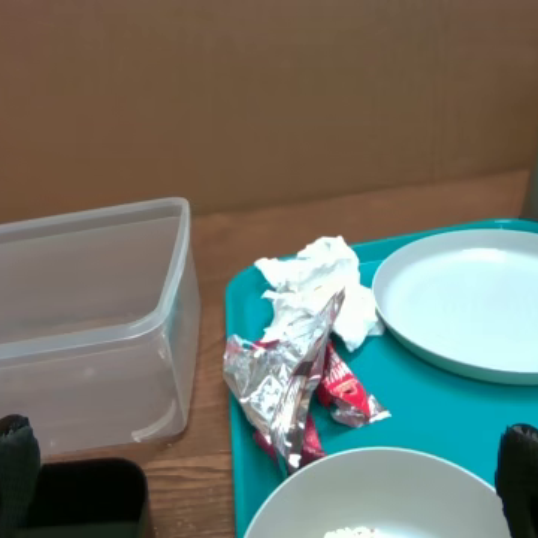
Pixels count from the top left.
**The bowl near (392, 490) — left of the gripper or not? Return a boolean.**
false

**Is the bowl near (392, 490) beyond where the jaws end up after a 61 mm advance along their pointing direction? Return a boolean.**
true

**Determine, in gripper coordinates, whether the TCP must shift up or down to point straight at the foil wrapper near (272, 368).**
down

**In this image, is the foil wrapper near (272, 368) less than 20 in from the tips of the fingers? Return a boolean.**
true

